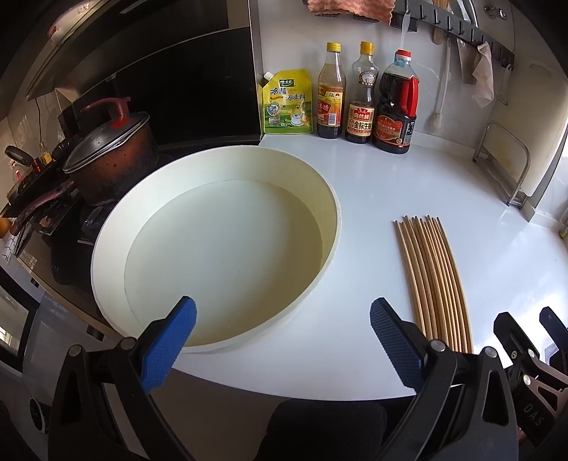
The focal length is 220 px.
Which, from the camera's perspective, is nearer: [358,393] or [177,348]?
[177,348]

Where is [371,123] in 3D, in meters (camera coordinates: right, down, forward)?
(0.207, -0.269, 0.433)

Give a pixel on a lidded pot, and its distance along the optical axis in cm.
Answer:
(110, 156), 23.1 cm

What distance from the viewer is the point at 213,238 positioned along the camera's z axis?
0.259 metres

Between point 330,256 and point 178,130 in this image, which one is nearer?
point 330,256

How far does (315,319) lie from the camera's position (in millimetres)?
214

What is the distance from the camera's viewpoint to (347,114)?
45.4 centimetres

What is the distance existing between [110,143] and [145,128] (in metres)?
0.077

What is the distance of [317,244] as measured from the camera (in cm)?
24.7

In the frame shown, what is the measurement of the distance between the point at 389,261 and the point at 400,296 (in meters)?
0.051

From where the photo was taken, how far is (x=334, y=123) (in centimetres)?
45.2

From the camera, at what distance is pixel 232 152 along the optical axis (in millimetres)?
306

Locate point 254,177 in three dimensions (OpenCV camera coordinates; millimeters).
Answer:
(-46, -94, 327)

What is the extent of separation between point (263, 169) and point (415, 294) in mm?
268

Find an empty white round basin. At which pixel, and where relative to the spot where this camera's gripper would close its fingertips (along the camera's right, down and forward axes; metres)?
(220, 227), offset (-0.080, -0.048, 0.140)

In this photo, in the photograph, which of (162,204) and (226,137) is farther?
(226,137)

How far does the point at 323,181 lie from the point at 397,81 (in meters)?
0.349

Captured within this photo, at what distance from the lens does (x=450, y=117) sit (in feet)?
1.321

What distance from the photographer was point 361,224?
29.9 cm
